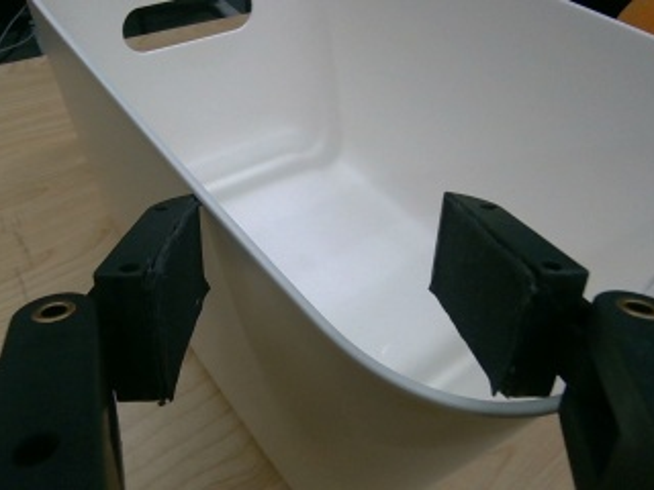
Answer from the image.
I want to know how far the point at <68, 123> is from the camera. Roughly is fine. ~33 cm
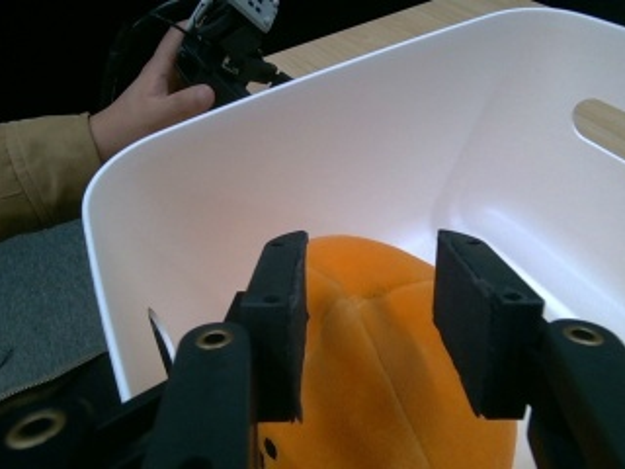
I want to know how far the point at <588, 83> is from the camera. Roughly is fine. ~23 cm
